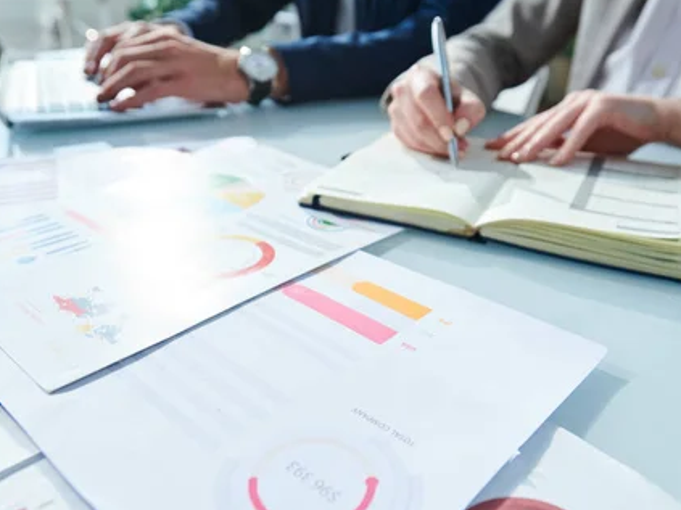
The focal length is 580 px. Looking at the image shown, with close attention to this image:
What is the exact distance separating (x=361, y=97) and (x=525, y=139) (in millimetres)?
380

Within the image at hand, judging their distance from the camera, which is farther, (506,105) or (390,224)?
(506,105)

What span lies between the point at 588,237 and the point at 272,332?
10.5 inches

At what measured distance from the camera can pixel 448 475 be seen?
25 centimetres

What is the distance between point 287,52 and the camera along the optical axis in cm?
88

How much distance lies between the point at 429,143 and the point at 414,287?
263mm

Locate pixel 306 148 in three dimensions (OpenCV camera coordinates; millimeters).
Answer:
(-41, -130, 710)

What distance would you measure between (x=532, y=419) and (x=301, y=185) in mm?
369

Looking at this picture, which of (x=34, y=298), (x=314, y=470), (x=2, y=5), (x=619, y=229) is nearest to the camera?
(x=314, y=470)

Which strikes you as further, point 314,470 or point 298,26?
point 298,26

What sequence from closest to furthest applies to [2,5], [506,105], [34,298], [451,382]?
1. [451,382]
2. [34,298]
3. [506,105]
4. [2,5]

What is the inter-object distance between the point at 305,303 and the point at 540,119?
41 cm

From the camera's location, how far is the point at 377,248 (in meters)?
0.48

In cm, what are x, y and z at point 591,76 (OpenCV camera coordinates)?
(39, -28, 90)

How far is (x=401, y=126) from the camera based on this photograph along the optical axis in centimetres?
66

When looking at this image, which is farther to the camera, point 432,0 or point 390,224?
point 432,0

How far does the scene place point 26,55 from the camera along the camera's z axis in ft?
3.50

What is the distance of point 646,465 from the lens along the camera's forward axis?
10.4 inches

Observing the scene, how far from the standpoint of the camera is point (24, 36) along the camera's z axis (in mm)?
3738

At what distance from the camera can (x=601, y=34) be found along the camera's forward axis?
0.86 metres

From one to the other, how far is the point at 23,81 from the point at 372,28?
642 mm

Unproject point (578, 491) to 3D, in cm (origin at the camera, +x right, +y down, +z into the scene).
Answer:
(10, 10, 25)

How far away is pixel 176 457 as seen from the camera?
10.0 inches
